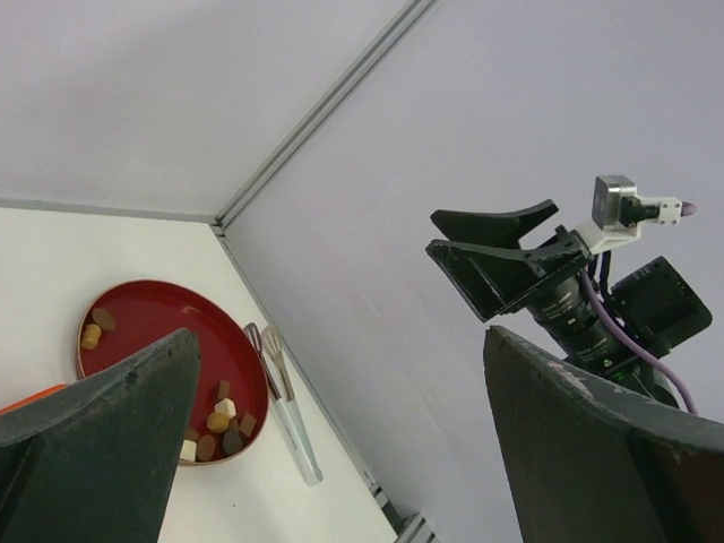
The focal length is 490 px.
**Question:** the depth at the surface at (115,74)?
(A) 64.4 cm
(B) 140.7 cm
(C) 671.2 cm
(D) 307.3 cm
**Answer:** (A)

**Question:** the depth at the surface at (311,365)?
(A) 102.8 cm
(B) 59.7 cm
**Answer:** (A)

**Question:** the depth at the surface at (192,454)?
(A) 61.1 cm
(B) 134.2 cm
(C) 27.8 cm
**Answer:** (A)

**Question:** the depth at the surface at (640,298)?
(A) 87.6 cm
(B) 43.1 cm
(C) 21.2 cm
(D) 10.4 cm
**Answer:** (B)

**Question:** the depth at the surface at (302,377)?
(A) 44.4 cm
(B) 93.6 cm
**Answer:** (B)

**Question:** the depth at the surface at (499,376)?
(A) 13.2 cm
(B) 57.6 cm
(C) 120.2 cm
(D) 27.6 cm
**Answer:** (A)

